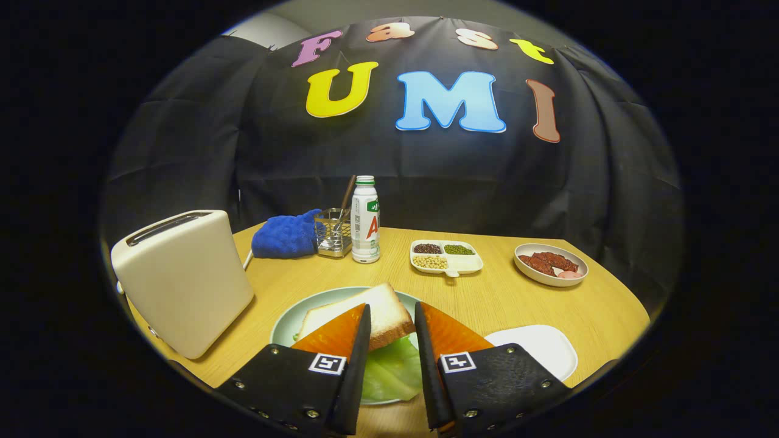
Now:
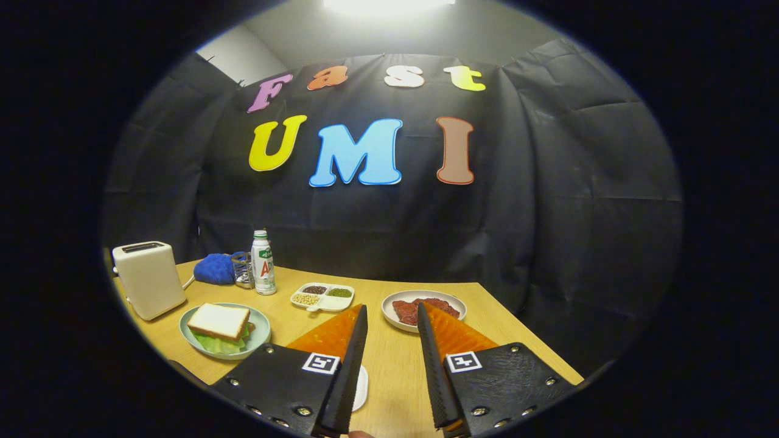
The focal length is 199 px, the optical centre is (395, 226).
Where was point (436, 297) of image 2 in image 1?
[549, 251]
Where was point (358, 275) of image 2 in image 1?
[456, 229]
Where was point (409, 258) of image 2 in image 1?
[507, 212]
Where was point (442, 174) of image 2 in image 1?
[537, 130]
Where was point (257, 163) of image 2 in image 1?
[319, 110]
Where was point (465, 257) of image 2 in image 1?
[551, 214]
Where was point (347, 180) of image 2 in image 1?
[445, 124]
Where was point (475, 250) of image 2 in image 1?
[560, 207]
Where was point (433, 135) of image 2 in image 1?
[524, 94]
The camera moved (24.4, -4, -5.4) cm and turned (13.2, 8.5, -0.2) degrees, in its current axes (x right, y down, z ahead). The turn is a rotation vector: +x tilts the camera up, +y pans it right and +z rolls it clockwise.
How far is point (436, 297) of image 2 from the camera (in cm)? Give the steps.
In image 1: (549, 251)
Lens distortion: too large to triangulate
Depth ≈ 49.9 cm
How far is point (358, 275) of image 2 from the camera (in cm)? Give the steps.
In image 1: (456, 229)
Lens distortion: too large to triangulate
Depth ≈ 70.8 cm
